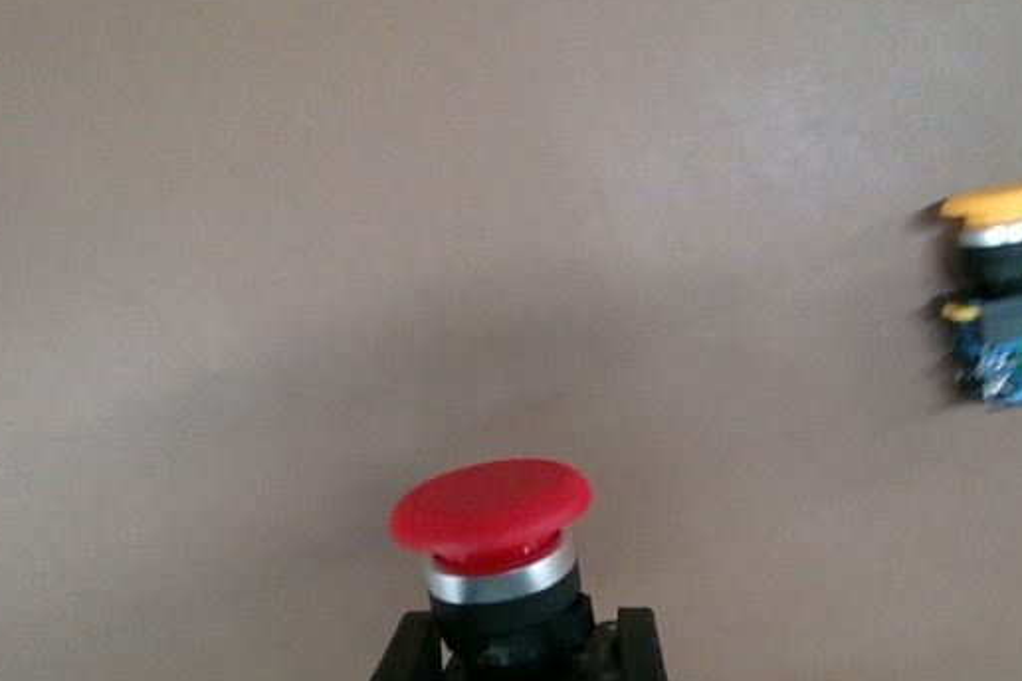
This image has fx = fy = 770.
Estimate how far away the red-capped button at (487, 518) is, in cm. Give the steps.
Real size: about 3.7 cm
Endpoints: (395, 542), (591, 493)
Size in pixels = sqrt((591 - 395)^2 + (542 - 493)^2) = 202 px
Distance = focal length * real size / size in pixels = 770 * 3.7 / 202 = 14.1 cm
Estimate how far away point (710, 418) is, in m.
0.307
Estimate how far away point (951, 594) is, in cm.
31.3
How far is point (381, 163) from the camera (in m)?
0.299
